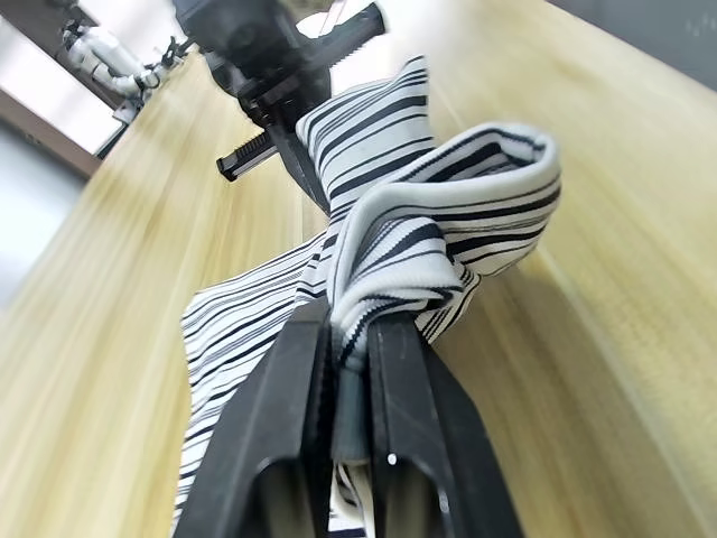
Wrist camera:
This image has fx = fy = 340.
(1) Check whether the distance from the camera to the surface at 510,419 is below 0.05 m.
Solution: No.
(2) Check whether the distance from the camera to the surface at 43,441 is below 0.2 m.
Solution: No.
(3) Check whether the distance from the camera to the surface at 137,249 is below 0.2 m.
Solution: No.
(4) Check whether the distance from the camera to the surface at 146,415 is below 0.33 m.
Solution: Yes.
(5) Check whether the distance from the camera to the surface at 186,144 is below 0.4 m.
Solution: No.
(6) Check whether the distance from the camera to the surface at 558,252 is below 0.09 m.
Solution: No.
